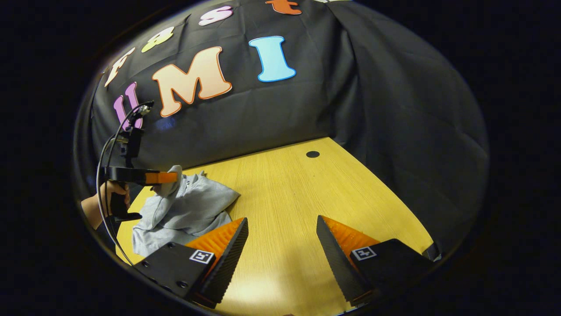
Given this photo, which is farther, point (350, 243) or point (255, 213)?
point (255, 213)

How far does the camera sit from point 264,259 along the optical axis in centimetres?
22.5

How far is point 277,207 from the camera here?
357mm

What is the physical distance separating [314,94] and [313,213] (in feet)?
1.82

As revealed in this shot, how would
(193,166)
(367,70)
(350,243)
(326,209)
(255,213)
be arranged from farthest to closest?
1. (193,166)
2. (367,70)
3. (255,213)
4. (326,209)
5. (350,243)

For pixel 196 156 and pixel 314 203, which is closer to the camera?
pixel 314 203

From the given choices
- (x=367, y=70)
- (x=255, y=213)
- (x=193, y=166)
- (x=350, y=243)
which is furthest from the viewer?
(x=193, y=166)

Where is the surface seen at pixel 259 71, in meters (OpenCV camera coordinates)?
(-0.096, -0.440, 0.487)

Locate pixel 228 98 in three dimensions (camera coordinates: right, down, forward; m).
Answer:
(-0.231, -0.310, 0.526)

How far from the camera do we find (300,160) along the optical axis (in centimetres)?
54.5

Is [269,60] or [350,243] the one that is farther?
[269,60]

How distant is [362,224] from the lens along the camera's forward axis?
24.5 cm

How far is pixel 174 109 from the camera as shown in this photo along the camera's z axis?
47.8 centimetres

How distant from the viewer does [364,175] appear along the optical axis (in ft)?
1.28

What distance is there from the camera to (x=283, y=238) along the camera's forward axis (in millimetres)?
268

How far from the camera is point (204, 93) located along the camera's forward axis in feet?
1.59

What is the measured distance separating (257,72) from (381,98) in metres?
0.59

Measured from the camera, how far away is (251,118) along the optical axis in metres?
0.59

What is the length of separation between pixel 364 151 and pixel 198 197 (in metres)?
0.87

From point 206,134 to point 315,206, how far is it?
22.65 inches

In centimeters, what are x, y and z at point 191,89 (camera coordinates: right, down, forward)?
(-40.3, -36.3, 45.6)

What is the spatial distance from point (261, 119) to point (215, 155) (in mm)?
308

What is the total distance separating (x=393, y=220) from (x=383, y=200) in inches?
2.91
